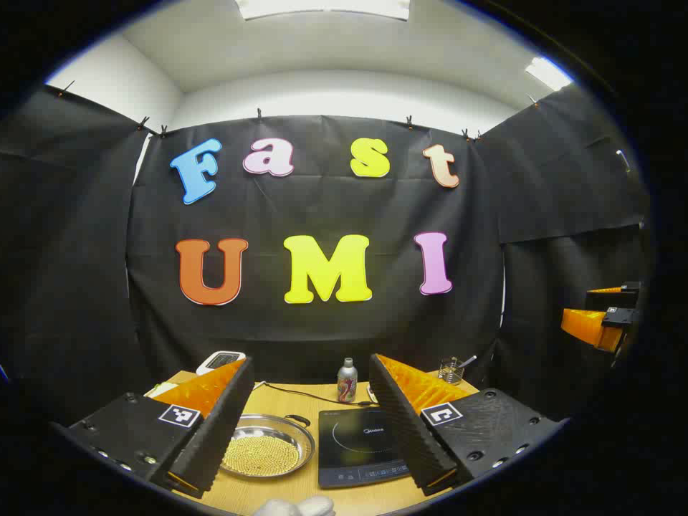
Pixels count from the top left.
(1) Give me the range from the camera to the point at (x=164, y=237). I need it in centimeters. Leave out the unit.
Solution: 78.4
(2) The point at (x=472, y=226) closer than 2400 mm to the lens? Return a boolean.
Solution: true
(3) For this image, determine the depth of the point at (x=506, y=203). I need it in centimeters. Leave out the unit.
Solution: 97.4
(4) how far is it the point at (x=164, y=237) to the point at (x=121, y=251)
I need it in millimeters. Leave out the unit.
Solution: 231
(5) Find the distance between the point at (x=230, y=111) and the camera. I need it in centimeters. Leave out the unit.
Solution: 98.0
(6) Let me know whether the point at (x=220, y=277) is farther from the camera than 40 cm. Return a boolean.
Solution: true
